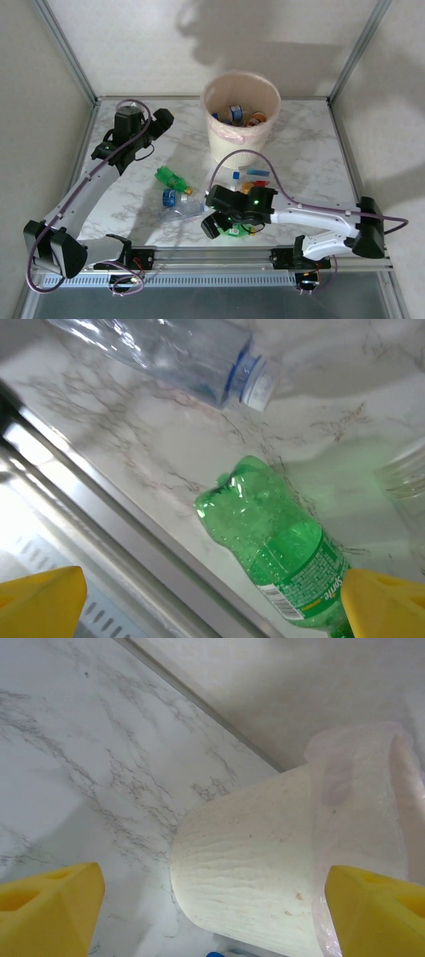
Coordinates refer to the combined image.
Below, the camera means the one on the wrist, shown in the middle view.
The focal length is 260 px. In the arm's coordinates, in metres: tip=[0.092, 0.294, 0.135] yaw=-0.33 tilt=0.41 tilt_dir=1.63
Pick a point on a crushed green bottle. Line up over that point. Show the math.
Crushed green bottle: at (279, 545)
Where the gripper would land: (233, 533)
Gap right in the picture ≈ 0.028 m
Gap up in the picture ≈ -0.006 m
Picture right, in the arm's axes = (cos(yaw), sin(yaw)) = (cos(-0.33), sin(-0.33)) = (0.946, -0.324)
Picture up, in the arm's axes = (-sin(yaw), cos(yaw)) = (0.324, 0.946)
Move = gap right × picture right + gap up × picture up = 0.028 × (0.946, -0.324) + (-0.006) × (0.324, 0.946) = (0.025, -0.015) m
New position = tip + move = (0.092, 0.294) + (0.025, -0.015) = (0.117, 0.279) m
Length of the move = √(0.025² + (-0.015)²) = 0.029 m
Lined up already (within 0.02 m)? 0.029 ≥ 0.02, so no
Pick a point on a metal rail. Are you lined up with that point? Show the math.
Metal rail: at (86, 498)
Where the gripper would land: (233, 533)
Gap right in the picture ≈ -0.141 m
Gap up in the picture ≈ 0.012 m
Picture right, in the arm's axes = (cos(yaw), sin(yaw)) = (cos(-0.33), sin(-0.33)) = (0.946, -0.324)
Picture up, in the arm's axes = (-sin(yaw), cos(yaw)) = (0.324, 0.946)
Move = gap right × picture right + gap up × picture up = -0.141 × (0.946, -0.324) + 0.012 × (0.324, 0.946) = (-0.129, 0.057) m
New position = tip + move = (0.092, 0.294) + (-0.129, 0.057) = (-0.037, 0.351) m
Length of the move = √((-0.129)² + 0.057²) = 0.141 m
Lined up (within 0.02 m)? 0.141 ≥ 0.02, so no
